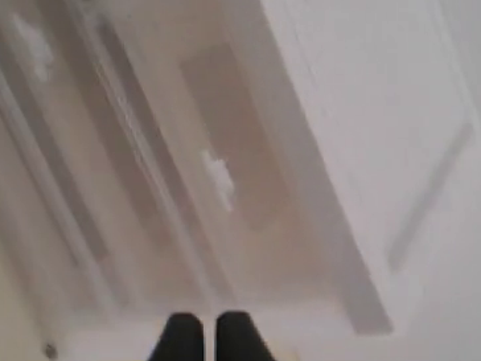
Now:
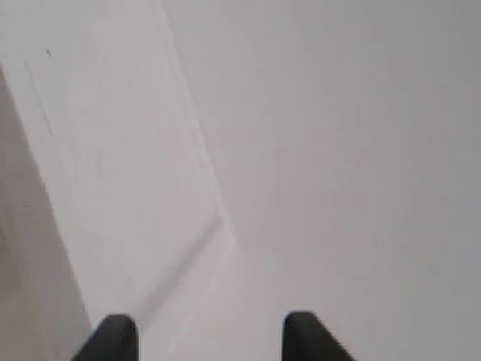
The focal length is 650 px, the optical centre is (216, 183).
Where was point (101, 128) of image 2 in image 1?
[356, 65]
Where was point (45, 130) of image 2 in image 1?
[312, 84]
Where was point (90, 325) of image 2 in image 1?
[361, 255]
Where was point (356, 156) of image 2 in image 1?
out of view
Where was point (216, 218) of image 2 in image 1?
[469, 125]
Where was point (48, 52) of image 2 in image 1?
[308, 5]
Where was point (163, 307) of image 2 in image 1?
[421, 227]
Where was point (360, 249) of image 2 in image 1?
out of view
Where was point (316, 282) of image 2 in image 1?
out of view
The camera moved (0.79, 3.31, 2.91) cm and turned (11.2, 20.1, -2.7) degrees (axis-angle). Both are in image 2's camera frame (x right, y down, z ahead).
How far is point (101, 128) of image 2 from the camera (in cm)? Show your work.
In image 1: (356, 65)
Lens distortion: small
Without the rotation = (356, 65) rotated by (-11.2, -20.1, 2.7) degrees = (127, 196)
Shift in y = 196 - 128 = 68 px
Pixels from centre = 196 - 183 = 13 px
Depth = (focal length · move down - pixels from centre · move ahead) / shift = (650 · 3.31 - 13 · 2.91) / 68 = (2151.5 - 37.83) / 68 = 2113.67 / 68 = 31.1 cm
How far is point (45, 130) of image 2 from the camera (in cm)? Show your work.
In image 1: (312, 84)
Lens distortion: small
Without the rotation = (312, 84) rotated by (-11.2, -20.1, 2.7) degrees = (82, 212)
Shift in y = 212 - 130 = 82 px
Pixels from centre = 212 - 183 = 29 px
Depth = (focal length · move down - pixels from centre · move ahead) / shift = (650 · 3.31 - 29 · 2.91) / 82 = (2151.5 - 84.39) / 82 = 2067.11 / 82 = 25.2 cm
